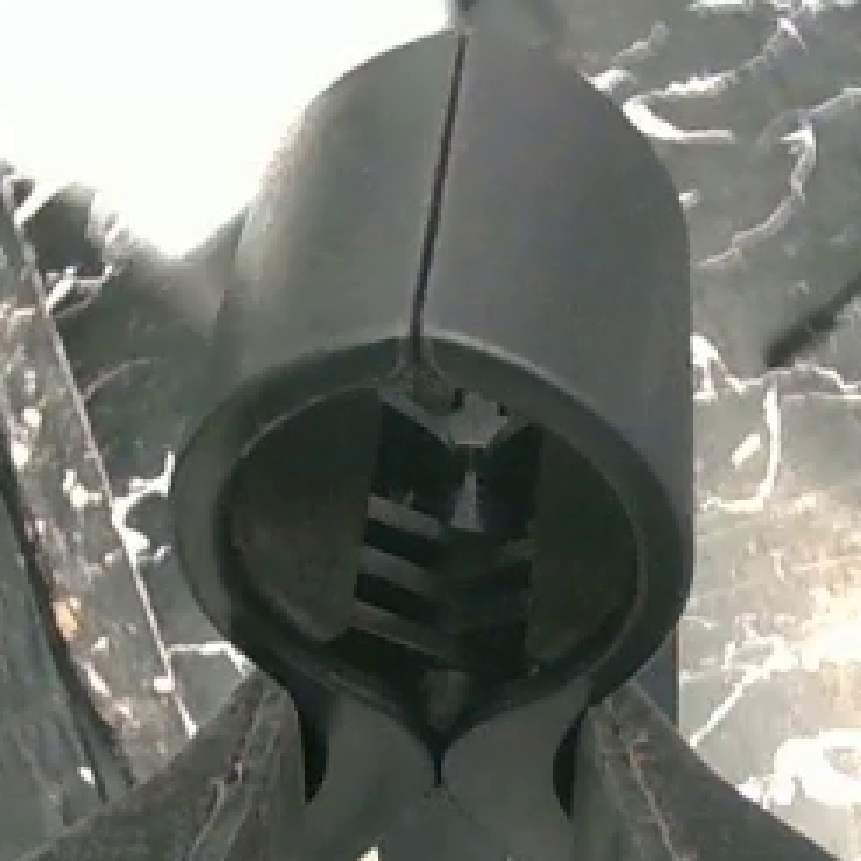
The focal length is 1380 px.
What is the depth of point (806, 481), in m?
0.426
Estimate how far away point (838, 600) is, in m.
0.420
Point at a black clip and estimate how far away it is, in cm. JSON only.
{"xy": [435, 491], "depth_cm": 13.8}
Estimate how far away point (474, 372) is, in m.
0.104
